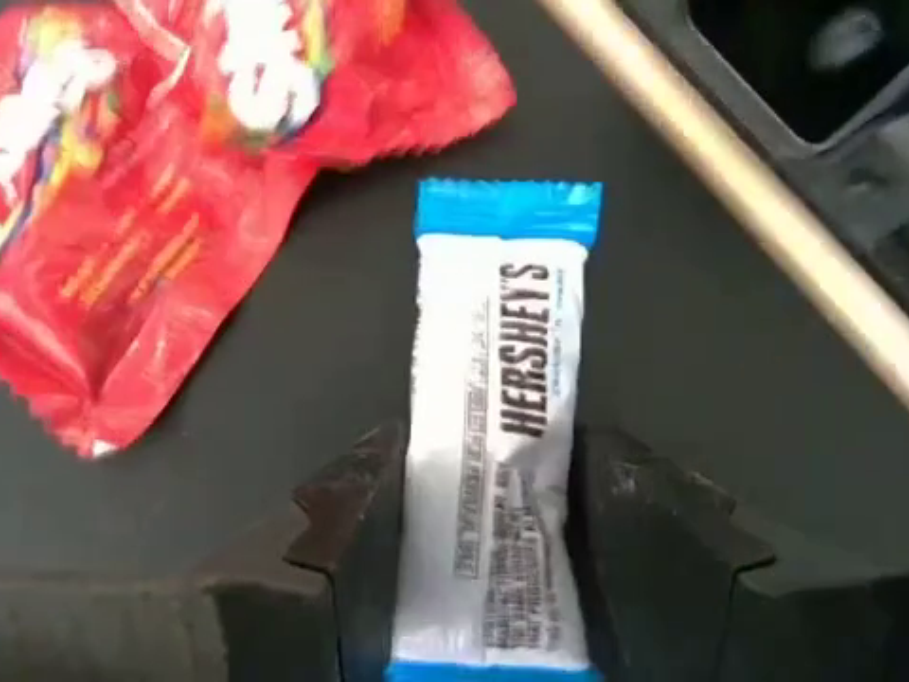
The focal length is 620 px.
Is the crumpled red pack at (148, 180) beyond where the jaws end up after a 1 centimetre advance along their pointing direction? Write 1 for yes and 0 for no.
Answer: 1
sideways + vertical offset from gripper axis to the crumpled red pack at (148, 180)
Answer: 6.7 centimetres to the left, 4.5 centimetres up
